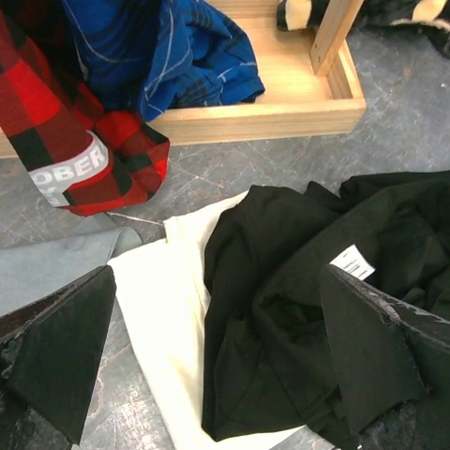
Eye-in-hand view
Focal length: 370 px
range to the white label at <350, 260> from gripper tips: 24.0 cm
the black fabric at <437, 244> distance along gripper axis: 12.2 cm
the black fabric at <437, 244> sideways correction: Right: 20.7 cm
